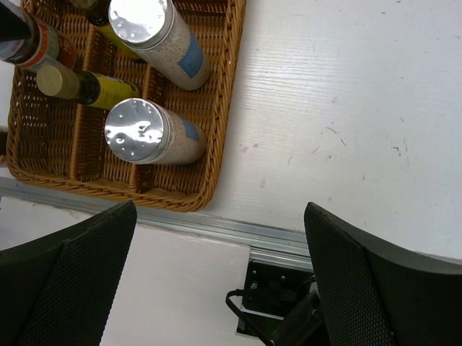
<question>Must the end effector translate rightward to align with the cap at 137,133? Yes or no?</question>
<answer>no</answer>
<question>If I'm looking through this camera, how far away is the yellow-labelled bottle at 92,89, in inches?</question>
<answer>about 11.7 inches</answer>
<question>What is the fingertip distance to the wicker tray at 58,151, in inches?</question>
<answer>about 15.0 inches</answer>
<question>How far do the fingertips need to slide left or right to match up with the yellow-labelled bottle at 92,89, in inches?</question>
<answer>left 5.6 inches</answer>
